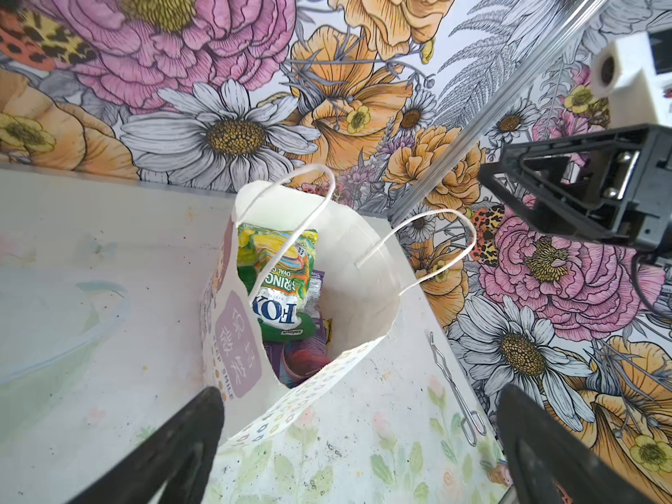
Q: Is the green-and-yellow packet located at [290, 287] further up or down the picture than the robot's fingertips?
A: The green-and-yellow packet located at [290, 287] is further up in the picture.
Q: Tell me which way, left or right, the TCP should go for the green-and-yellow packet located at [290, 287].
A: I'm going with left.
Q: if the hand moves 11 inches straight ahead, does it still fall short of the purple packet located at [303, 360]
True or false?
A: False.
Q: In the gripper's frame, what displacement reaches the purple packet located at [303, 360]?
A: Measured from the fingertips in the end effector's frame, the purple packet located at [303, 360] lies 2.6 inches left, 6.8 inches down and 6.9 inches forward.
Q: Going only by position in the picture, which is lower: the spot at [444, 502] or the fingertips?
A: The spot at [444, 502] is lower in the picture.
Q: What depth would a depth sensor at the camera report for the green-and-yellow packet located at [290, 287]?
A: The green-and-yellow packet located at [290, 287] sits about 12.0 inches away.
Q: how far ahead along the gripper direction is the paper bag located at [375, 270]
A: Looks like 10.2 inches.
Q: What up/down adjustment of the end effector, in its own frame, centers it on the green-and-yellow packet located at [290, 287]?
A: The gripper's vertical error to the green-and-yellow packet located at [290, 287], expressed in its own frame, is 3.5 inches down.
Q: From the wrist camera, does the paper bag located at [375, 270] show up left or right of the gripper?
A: Right!
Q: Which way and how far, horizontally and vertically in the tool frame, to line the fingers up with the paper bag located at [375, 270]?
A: The in-plane displacement from the gripper axis to the paper bag located at [375, 270] amounts to 0.8 inches right and 4.3 inches down.
